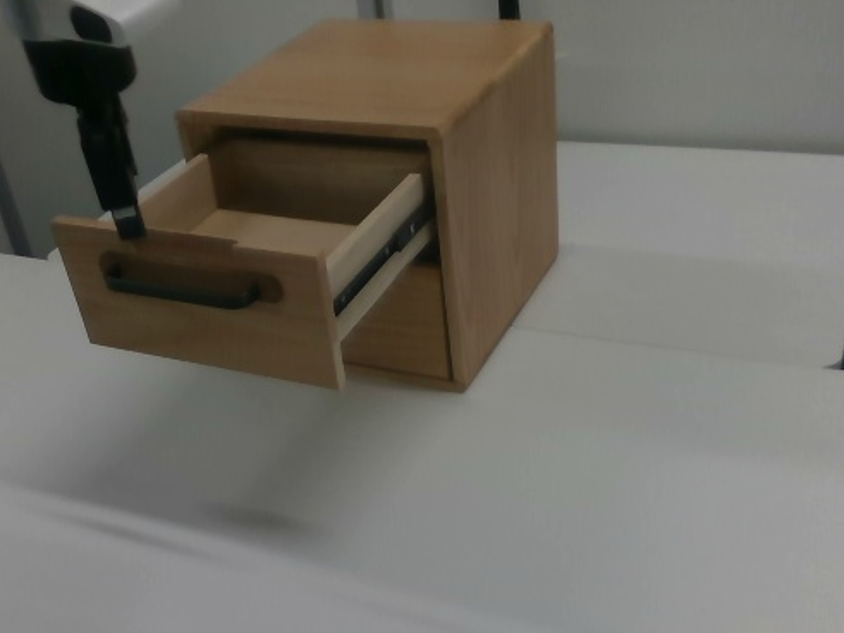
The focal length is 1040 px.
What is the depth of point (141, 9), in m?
0.697
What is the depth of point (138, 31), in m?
0.700
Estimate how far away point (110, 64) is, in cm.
75.5
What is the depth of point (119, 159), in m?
0.764
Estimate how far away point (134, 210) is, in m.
0.820
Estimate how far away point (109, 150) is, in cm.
76.3
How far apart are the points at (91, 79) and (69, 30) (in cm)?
5.0
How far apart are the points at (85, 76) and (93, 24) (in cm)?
6.1
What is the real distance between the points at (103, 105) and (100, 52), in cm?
4.0
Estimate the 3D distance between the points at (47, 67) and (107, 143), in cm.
6.7
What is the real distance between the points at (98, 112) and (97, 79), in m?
0.025
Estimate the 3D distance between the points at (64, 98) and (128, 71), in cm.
5.1
